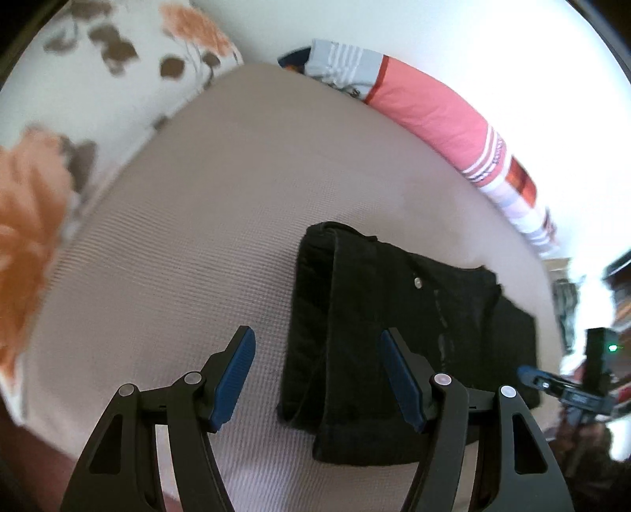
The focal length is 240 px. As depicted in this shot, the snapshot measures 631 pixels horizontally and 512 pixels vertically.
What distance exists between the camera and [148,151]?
17.7cm

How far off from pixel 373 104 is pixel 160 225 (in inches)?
18.51

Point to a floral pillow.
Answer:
(47,166)

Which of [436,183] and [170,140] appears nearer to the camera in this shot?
[170,140]

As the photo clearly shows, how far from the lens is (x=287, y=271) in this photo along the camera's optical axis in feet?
0.629

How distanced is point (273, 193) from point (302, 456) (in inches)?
8.68

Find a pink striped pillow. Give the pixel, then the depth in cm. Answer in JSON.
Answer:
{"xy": [430, 114], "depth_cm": 40.2}

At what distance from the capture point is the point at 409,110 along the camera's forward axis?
408mm

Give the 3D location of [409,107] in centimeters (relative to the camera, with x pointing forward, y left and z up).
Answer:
(40.2, -19.5, 33.4)

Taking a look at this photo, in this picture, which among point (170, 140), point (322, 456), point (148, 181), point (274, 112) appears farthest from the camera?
point (274, 112)

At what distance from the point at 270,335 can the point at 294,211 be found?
114 mm

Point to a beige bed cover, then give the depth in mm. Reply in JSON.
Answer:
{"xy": [205, 236], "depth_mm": 172}

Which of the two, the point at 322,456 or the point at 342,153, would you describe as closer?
the point at 322,456

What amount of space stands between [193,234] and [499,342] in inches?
16.05

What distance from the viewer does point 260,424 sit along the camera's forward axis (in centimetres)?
13.3

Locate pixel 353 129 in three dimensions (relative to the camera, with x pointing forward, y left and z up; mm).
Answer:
(340, -59, 218)

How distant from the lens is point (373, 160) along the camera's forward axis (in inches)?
12.61

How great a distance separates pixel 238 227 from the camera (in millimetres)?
188

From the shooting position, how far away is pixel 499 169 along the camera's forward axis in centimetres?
43.7

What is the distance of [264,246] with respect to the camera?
7.52 inches
